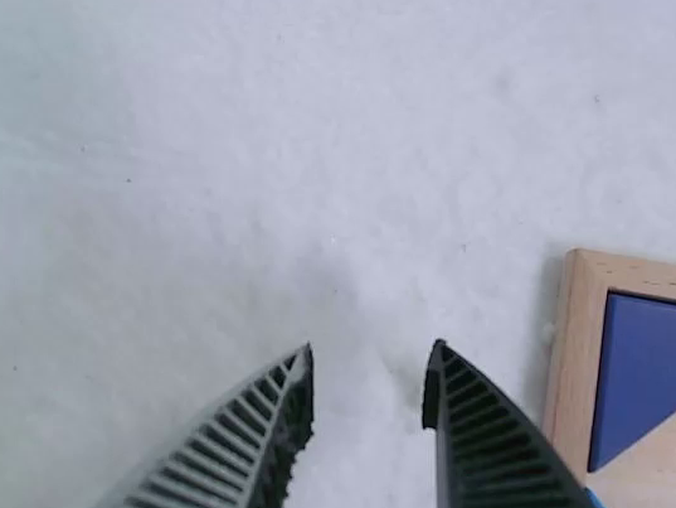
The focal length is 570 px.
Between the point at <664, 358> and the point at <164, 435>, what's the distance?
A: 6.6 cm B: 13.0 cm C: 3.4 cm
B: 13.0 cm

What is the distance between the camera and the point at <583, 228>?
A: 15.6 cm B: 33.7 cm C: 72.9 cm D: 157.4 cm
A: 15.6 cm

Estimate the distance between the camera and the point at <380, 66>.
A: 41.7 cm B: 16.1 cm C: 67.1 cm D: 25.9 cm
B: 16.1 cm

